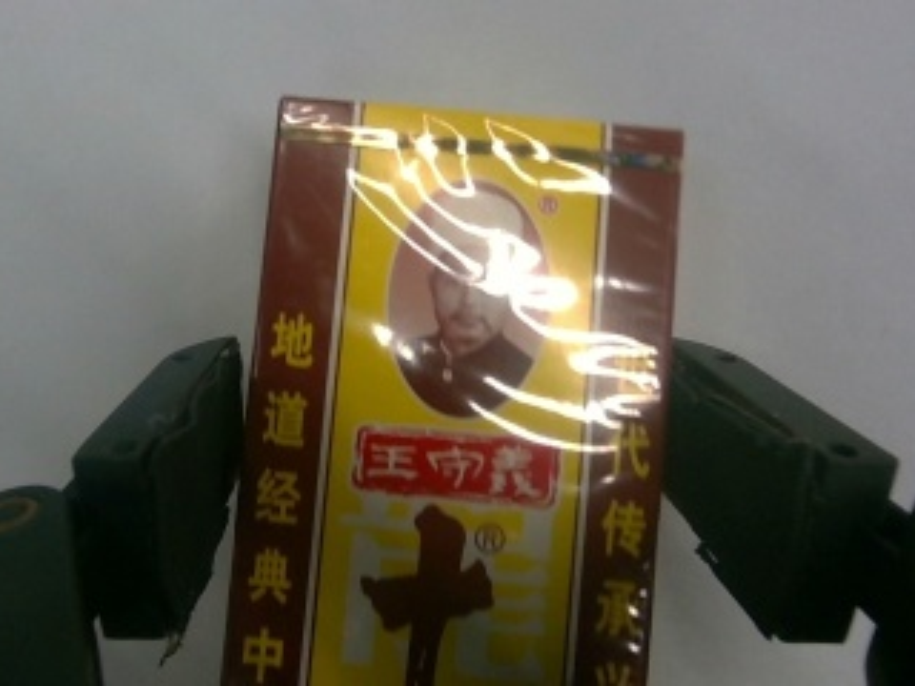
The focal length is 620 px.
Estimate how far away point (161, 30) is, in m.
0.12
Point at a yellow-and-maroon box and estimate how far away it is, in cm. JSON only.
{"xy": [447, 504], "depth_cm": 7.9}
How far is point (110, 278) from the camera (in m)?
0.12
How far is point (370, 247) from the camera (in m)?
0.08
